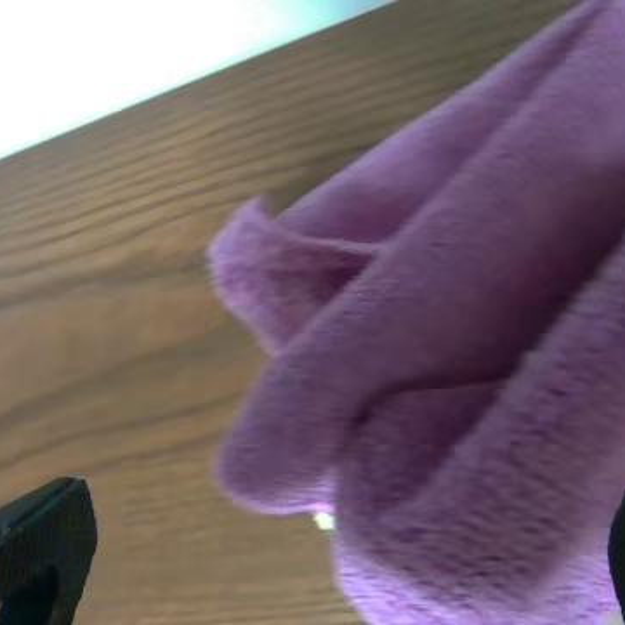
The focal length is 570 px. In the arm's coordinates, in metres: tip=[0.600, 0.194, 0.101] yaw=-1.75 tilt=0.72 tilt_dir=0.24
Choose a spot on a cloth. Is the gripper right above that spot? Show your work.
Cloth: pixel (492, 353)
Spot straight below the gripper: (385, 494)
Offset right in the image: about 0.022 m
Offset up in the image: about 0.030 m
Image right, in the arm's axes = (cos(yaw), sin(yaw)) = (cos(-1.75), sin(-1.75)) = (-0.178, -0.984)
Image up, in the arm's axes = (-sin(yaw), cos(yaw)) = (0.984, -0.178)
Move = offset right * image right + offset up * image up = 0.022 * (-0.178, -0.984) + 0.030 * (0.984, -0.178) = (0.026, -0.027) m
Target = tip + move = (0.600, 0.194) + (0.026, -0.027) = (0.626, 0.167) m
Length of the move = sqrt(0.026^2 + (-0.027)^2) = 0.037 m
Lined up (within 0.02 m)? 0.037 >= 0.02, so no
